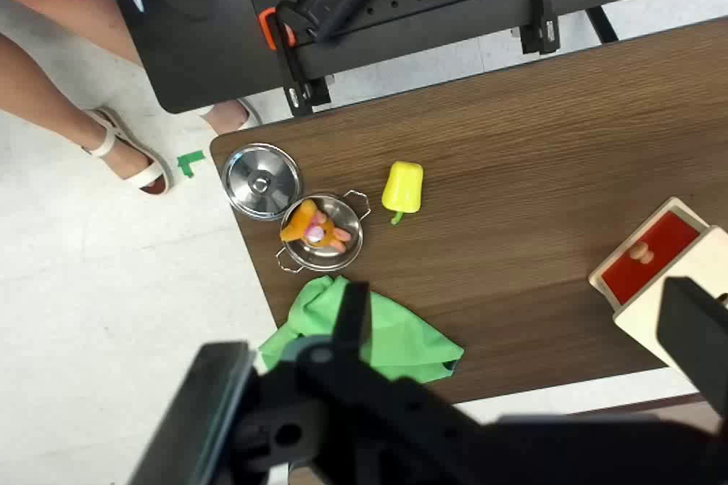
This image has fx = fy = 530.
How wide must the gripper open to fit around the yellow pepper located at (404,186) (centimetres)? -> About 4.5 cm.
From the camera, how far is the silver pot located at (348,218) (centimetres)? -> About 65.9 cm.
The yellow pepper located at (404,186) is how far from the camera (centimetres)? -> About 59.7 cm.
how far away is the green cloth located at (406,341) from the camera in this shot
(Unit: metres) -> About 0.707 m.
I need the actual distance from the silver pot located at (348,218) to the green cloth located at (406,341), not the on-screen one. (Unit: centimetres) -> About 18.3 cm.
